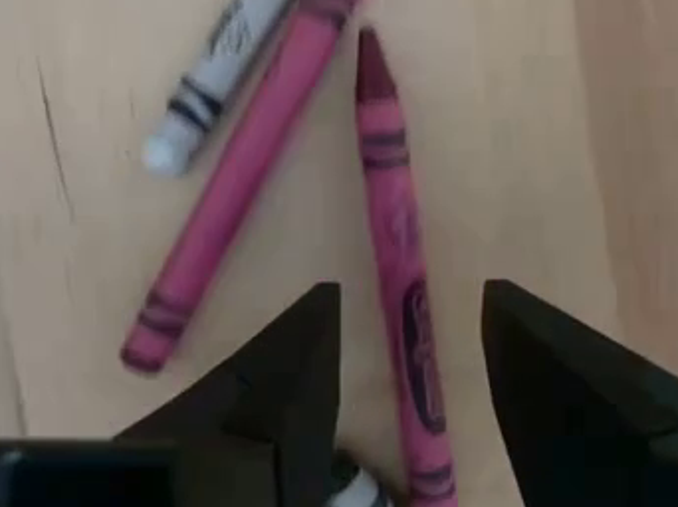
<question>Euclidean distance, fingertips → the pink crayon located at column 326, row 4? Reply in plain English.</question>
<answer>Distance from the fingertips to the pink crayon located at column 326, row 4: 2.1 in.</answer>
